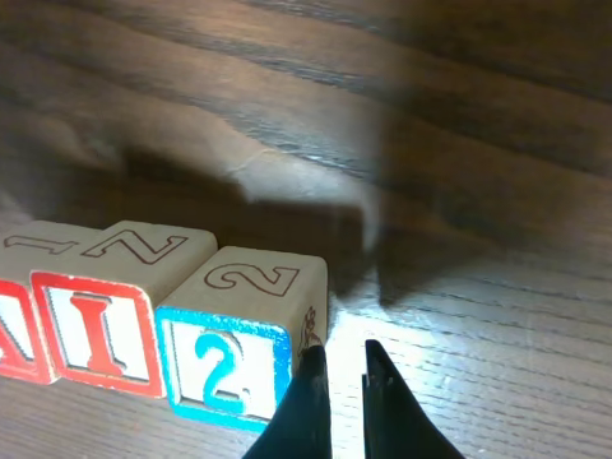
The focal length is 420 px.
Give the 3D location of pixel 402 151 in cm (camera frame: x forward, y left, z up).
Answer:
(9.0, -2.1, 1.7)

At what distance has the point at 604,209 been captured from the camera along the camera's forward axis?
0.082m

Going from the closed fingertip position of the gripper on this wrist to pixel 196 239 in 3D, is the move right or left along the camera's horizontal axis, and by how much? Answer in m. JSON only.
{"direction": "left", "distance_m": 0.034}

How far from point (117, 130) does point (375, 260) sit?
0.238 feet

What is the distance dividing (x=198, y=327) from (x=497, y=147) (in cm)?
7.2

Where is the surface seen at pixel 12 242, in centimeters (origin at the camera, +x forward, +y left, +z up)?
(10.9, 7.4, -0.3)

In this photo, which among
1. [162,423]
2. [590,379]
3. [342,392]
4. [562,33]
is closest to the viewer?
[562,33]

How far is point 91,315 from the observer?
91 mm

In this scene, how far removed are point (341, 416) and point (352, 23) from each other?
0.346ft

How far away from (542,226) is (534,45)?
37 millimetres

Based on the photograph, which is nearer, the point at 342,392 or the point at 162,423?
the point at 342,392

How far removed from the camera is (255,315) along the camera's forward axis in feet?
0.270

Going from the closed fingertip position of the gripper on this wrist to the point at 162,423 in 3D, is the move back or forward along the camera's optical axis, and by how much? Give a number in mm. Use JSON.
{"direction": "forward", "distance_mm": 51}

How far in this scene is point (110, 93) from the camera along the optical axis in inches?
4.11

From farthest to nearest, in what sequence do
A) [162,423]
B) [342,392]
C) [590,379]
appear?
1. [162,423]
2. [342,392]
3. [590,379]

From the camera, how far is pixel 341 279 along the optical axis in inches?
4.16

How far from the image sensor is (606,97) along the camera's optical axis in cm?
7.5

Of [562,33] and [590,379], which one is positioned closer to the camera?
[562,33]

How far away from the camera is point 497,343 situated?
100 mm

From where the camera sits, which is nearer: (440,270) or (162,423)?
(440,270)

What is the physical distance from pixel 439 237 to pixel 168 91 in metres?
0.072

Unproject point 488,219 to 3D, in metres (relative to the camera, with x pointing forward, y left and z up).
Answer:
(0.090, -0.041, 0.002)

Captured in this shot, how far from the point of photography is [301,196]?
10.0cm

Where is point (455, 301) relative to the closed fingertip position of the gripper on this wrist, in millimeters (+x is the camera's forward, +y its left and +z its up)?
(4, -30, 17)

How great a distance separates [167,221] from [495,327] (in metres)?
0.089

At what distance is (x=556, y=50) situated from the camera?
7.5 cm

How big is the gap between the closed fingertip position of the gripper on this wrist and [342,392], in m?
0.028
